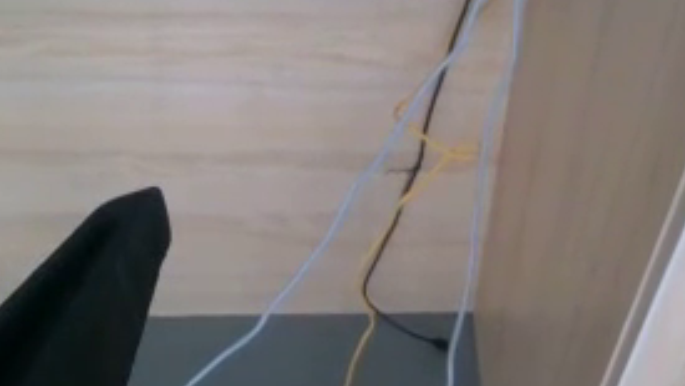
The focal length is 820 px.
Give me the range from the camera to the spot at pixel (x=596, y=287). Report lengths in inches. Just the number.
25.4

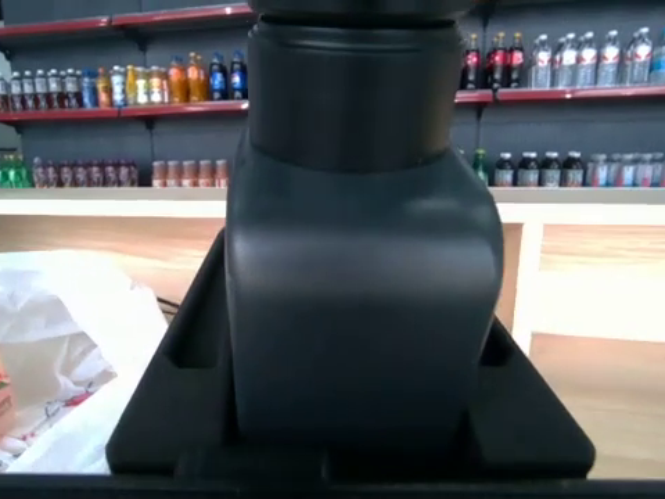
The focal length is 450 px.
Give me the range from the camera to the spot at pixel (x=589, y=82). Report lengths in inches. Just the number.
65.1

